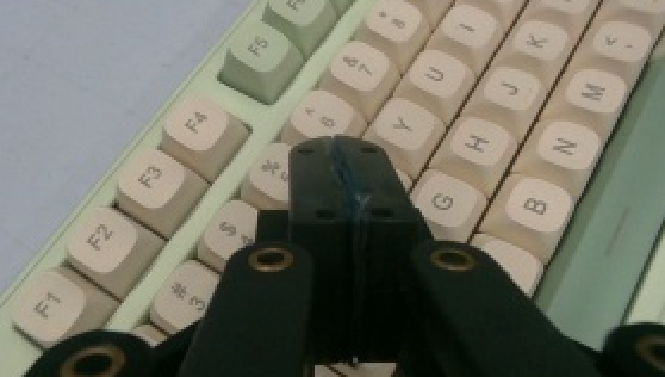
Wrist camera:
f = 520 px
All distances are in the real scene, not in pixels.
Measured point to point, the spot at pixel (620,344) and the spot at pixel (663,172) are 8.1 centimeters apart.
From the viewpoint of this photo, the spot at pixel (156,249) is 12.7 centimeters away.
From the camera's viewpoint, the farther of the spot at pixel (620,344) and the spot at pixel (32,20) is the spot at pixel (32,20).
From the viewpoint of this photo, the spot at pixel (196,177) is 13.2 centimeters away.
The distance between the camera and the spot at pixel (72,277) comes out to 11.8 centimeters.
